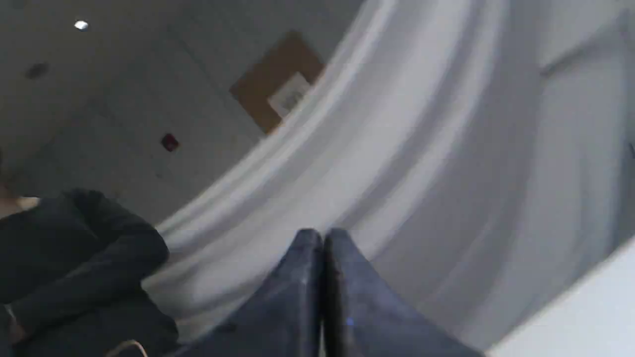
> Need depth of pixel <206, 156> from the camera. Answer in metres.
4.164 m.
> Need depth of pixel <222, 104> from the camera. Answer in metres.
4.175 m.
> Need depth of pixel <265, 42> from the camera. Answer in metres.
4.147 m.
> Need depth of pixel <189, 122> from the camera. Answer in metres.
4.204 m.
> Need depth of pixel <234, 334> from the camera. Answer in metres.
0.066 m.
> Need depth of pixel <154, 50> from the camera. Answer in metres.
4.283 m.
